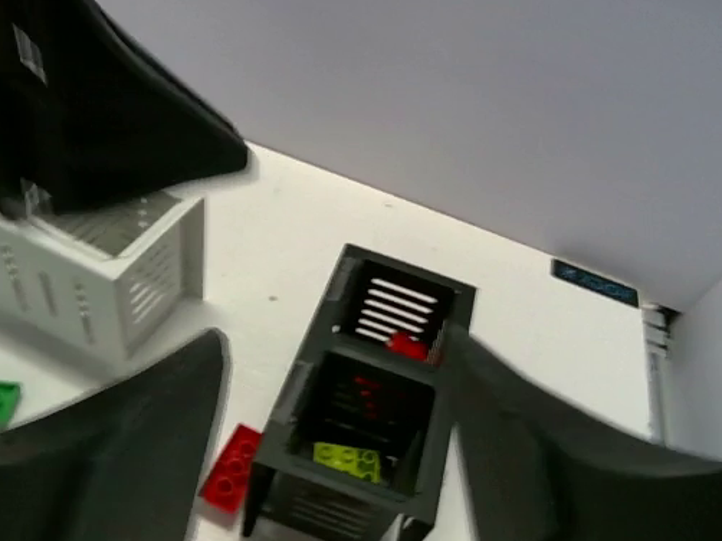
In pixel coordinates, is x of the yellow-green lego at pixel <357, 462> minus x of the red lego at pixel <223, 491> positive or negative?

positive

To nudge the red lego at pixel <223, 491> with the gripper, which way should the gripper head, right or left, from the camera's view?

left

